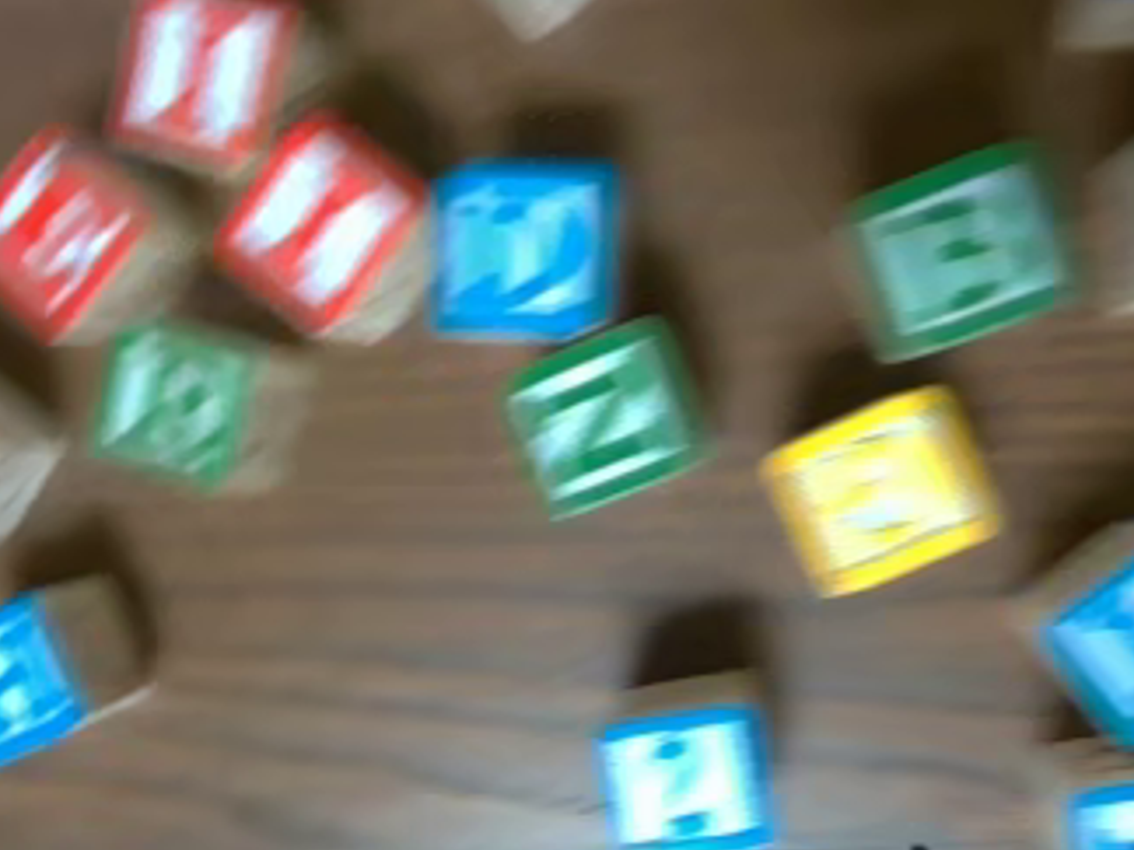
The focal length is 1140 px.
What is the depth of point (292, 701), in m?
0.266
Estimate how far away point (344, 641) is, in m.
0.262
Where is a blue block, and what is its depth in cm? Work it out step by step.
Pixel: (523, 211)
Endpoints: (526, 162), (526, 341)
Size in pixels = 341 - 162 = 179 px
Physical size ~ 3.3 cm
Depth = focal length * physical size / size in pixels = 1140 * 3.3 / 179 = 21.0 cm
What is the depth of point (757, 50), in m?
0.229
